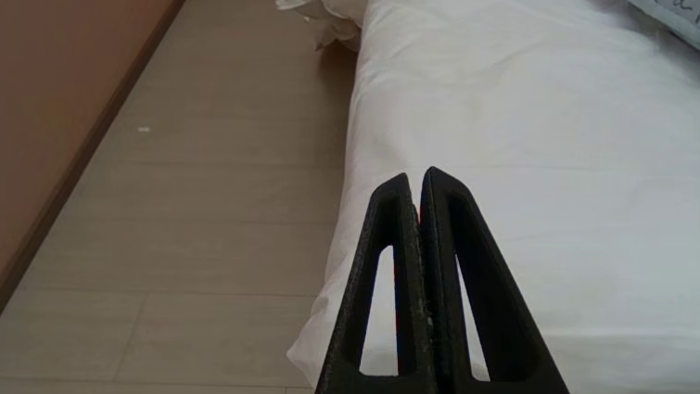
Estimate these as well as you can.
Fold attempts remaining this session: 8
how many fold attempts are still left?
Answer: There are 8 fold attempts left.
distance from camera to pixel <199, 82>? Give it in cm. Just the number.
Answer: 176.1
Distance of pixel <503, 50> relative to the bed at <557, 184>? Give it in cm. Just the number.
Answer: 22.7
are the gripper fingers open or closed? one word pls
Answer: closed
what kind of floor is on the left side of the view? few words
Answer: pale wood-look planks
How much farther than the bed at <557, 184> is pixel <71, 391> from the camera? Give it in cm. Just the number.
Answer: 51.9
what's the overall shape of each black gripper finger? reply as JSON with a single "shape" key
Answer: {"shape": "tapered"}
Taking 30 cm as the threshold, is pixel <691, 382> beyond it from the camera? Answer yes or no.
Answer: Yes
